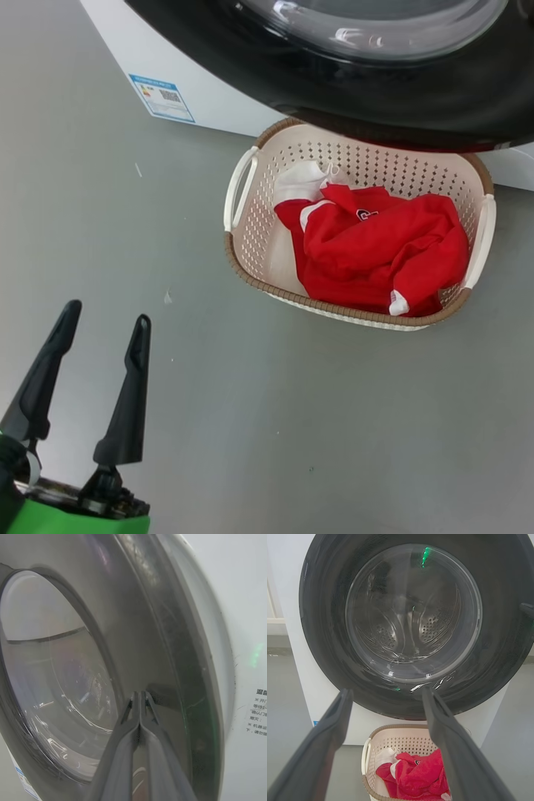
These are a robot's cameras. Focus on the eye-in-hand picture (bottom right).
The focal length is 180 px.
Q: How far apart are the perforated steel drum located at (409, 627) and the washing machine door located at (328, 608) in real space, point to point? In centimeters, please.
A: Roughly 20.6 cm.
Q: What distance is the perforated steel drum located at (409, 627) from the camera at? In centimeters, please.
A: Roughly 48.5 cm.
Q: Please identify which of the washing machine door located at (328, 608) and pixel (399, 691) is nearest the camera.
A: The washing machine door located at (328, 608).
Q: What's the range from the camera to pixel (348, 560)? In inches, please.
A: Roughly 14.2 in.
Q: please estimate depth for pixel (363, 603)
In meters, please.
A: Roughly 0.444 m.
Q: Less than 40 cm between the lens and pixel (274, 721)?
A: Nope.
